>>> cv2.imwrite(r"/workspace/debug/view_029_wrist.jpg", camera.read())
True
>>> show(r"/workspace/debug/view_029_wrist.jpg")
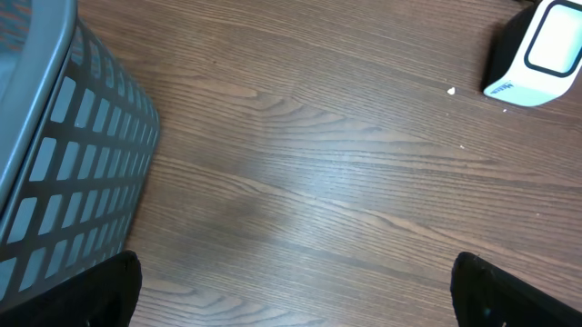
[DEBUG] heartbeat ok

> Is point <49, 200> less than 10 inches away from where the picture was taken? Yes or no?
yes
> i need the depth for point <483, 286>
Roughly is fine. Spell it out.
three inches
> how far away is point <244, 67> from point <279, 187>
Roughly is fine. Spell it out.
seven inches
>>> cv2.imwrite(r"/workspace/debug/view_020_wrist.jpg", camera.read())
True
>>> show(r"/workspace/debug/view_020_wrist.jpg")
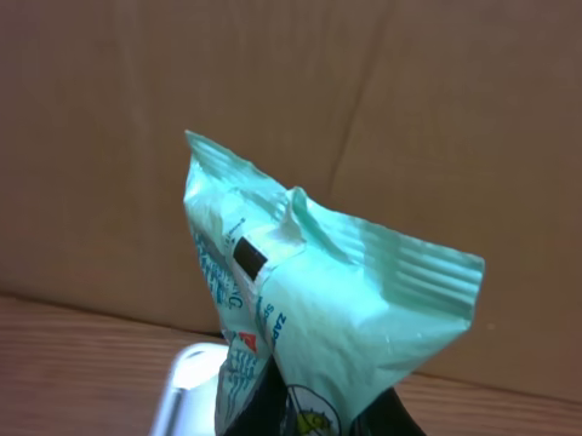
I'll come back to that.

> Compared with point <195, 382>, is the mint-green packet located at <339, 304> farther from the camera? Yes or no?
no
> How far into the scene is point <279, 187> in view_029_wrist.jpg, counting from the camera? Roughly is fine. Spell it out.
sixteen inches
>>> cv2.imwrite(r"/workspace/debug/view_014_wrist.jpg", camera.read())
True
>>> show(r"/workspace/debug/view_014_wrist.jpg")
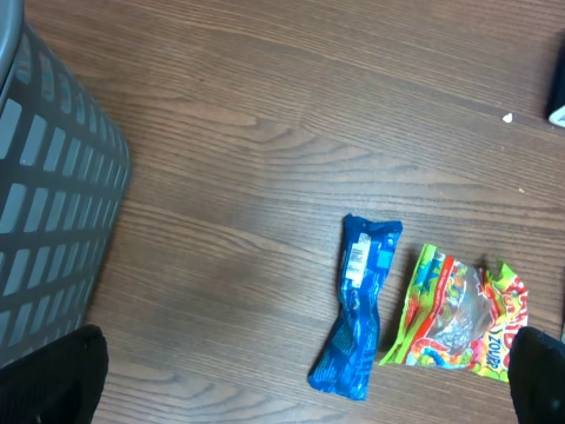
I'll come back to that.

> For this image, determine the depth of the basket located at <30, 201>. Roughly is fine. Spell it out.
nine inches
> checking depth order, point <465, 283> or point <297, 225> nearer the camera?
point <465, 283>
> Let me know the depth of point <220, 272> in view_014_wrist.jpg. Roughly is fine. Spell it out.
sixteen inches
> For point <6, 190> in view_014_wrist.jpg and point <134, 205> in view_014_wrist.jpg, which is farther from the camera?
point <134, 205> in view_014_wrist.jpg
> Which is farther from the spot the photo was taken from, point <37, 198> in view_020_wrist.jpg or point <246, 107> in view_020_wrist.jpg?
point <37, 198> in view_020_wrist.jpg
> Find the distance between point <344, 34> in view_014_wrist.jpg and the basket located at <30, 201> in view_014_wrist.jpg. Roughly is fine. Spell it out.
fourteen inches
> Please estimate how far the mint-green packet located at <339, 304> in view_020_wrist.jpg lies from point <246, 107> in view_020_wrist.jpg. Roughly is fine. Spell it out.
eight inches
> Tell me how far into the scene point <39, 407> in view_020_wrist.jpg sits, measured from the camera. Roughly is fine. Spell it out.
fifteen inches
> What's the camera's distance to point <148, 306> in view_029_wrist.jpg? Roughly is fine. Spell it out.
fifteen inches
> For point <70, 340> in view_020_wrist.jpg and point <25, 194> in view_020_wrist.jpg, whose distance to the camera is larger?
point <70, 340> in view_020_wrist.jpg
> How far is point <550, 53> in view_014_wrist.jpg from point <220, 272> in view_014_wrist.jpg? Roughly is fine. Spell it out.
eighteen inches
